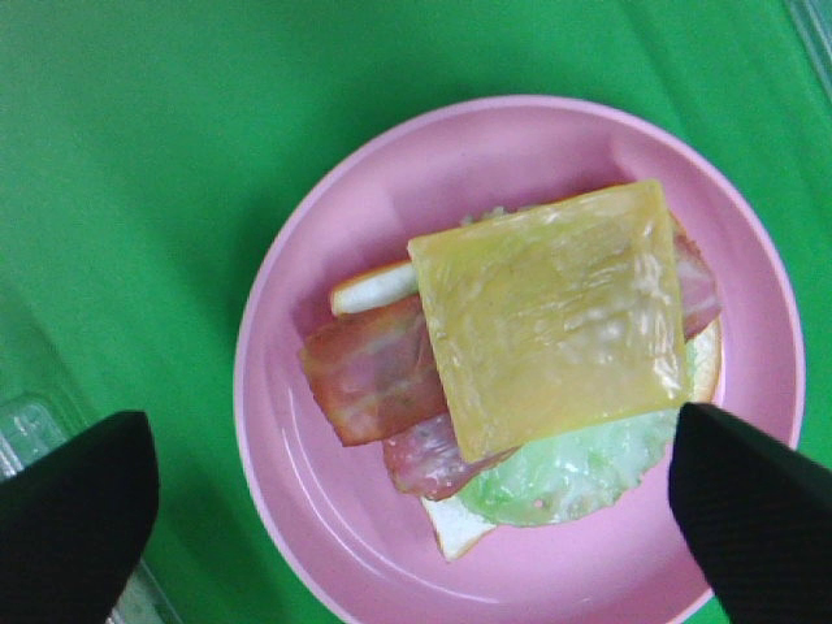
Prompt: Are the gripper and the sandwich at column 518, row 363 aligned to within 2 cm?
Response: no

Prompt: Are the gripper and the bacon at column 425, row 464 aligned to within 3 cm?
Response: no

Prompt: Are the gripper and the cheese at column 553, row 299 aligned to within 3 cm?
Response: no

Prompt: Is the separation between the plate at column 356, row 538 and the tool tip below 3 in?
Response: no

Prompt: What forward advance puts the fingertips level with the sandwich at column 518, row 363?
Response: 3.7 in

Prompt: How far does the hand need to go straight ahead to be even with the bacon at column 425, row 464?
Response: 3.7 in

